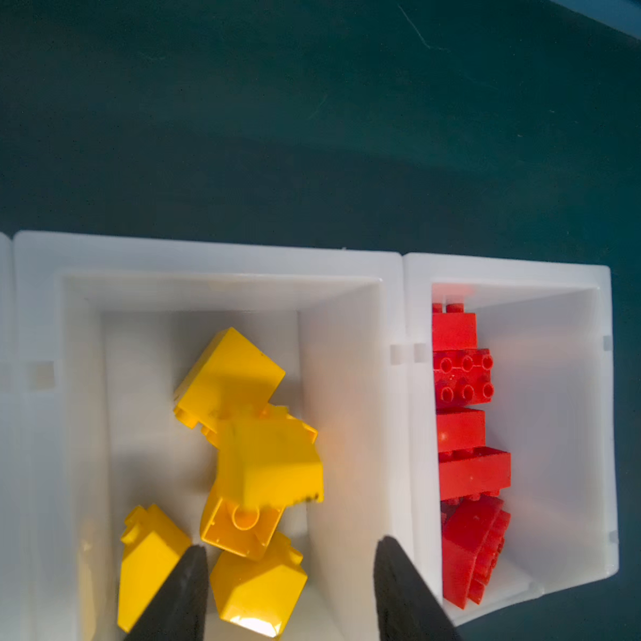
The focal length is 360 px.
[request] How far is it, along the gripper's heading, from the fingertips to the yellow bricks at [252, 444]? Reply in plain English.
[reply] In the gripper's forward direction, the gap from the tips to the yellow bricks at [252, 444] measures 5.1 cm.
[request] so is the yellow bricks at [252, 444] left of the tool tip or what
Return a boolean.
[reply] True
